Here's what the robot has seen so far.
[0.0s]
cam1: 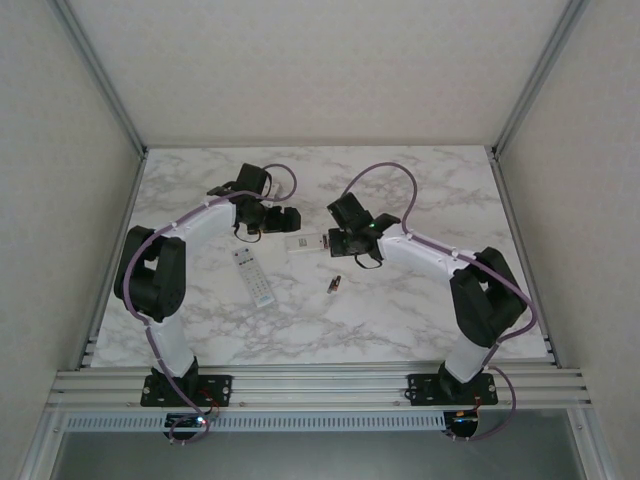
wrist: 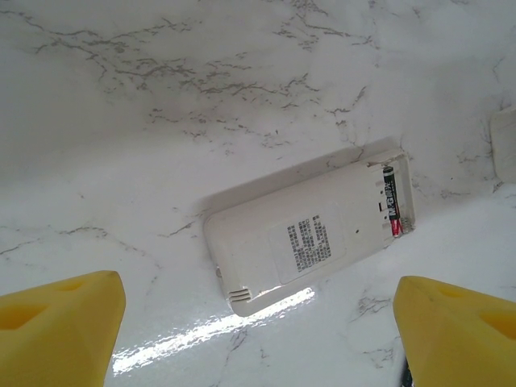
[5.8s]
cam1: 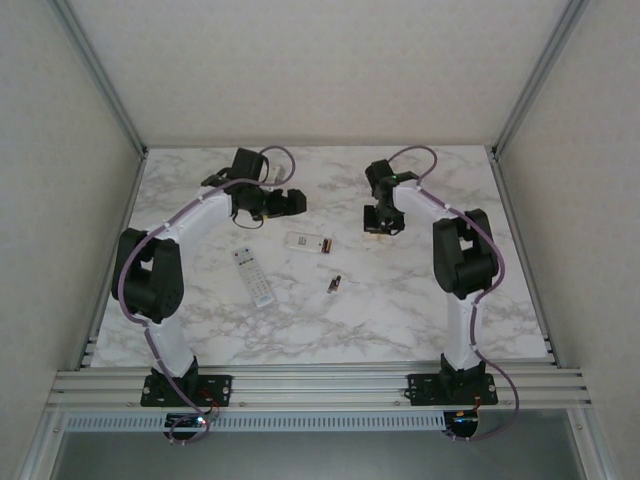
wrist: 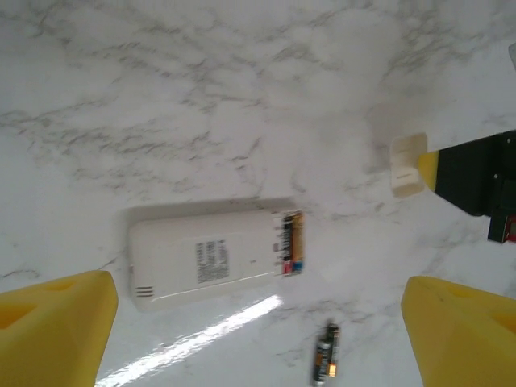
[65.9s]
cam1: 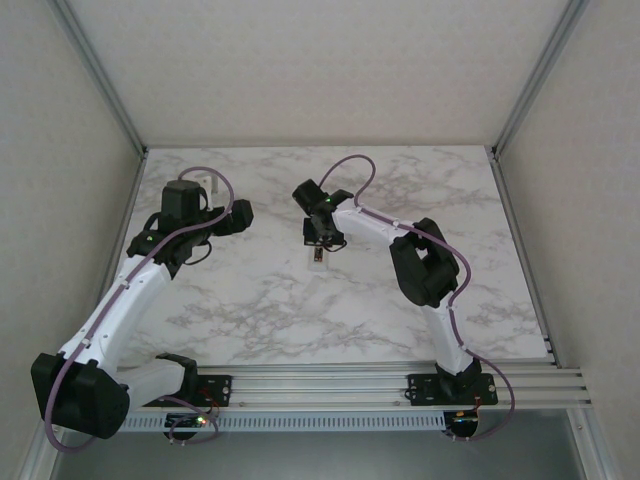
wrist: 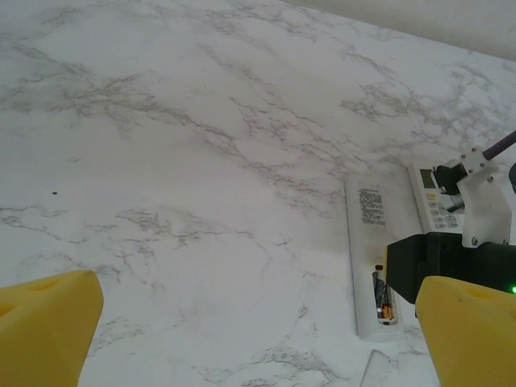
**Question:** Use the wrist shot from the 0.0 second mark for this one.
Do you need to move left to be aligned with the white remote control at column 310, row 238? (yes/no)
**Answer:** no

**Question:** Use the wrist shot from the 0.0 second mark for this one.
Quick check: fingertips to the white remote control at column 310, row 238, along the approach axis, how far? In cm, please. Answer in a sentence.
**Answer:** Counting only the direction the gripper points, the white remote control at column 310, row 238 is ahead of the jaw tips by 6.1cm.

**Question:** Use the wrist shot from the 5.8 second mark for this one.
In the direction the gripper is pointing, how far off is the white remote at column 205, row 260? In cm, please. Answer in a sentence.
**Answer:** The white remote at column 205, row 260 lies ahead of the gripper tips, along the gripper axis, by 8.2cm.

